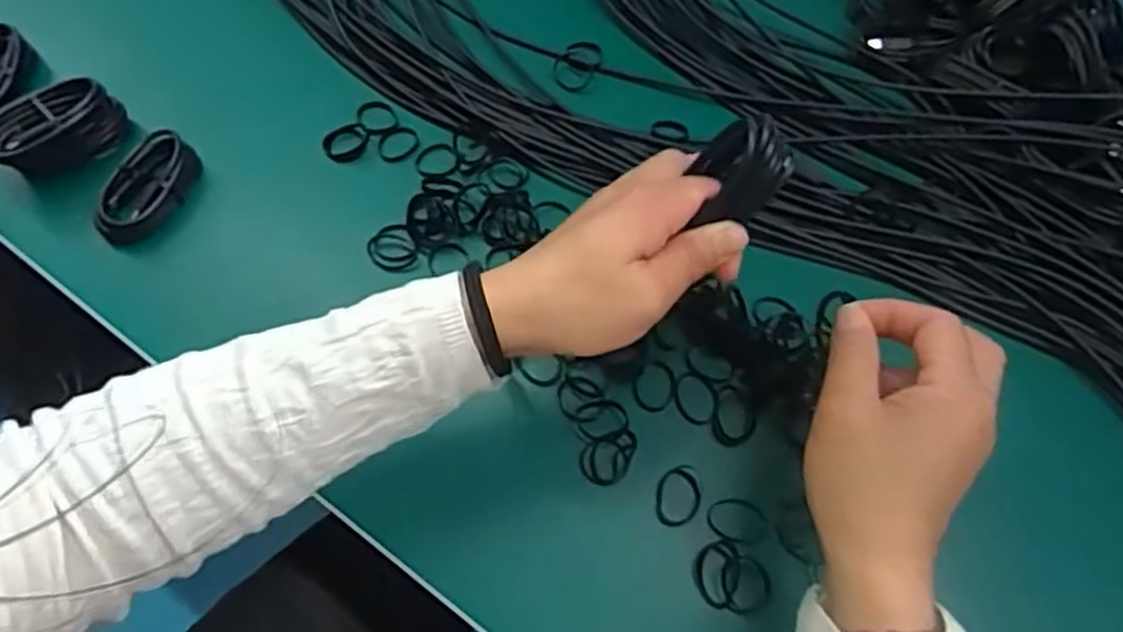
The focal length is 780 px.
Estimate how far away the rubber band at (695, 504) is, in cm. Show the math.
Endpoints: (678, 466), (678, 527)
Real size: about 3.2 cm
Size in the image = 527 - 466 = 61 px
Distance = focal length * real size / size in the image = 780 * 3.2 / 61 = 40.9 cm
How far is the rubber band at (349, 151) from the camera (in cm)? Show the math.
Endpoints: (321, 141), (369, 141)
Real size: about 3.1 cm
Size in the image = 369 - 321 = 48 px
Distance = focal length * real size / size in the image = 780 * 3.1 / 48 = 50.4 cm
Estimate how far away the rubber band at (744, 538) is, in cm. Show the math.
Endpoints: (706, 521), (767, 521)
Real size: about 3.1 cm
Size in the image = 767 - 706 = 61 px
Distance = focal length * real size / size in the image = 780 * 3.1 / 61 = 39.6 cm
